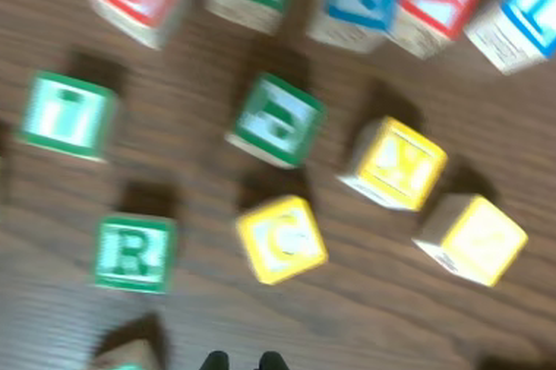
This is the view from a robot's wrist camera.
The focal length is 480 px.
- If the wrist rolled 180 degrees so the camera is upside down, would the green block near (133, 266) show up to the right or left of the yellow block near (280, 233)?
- right
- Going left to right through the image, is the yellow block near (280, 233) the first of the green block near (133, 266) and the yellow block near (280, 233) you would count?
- no
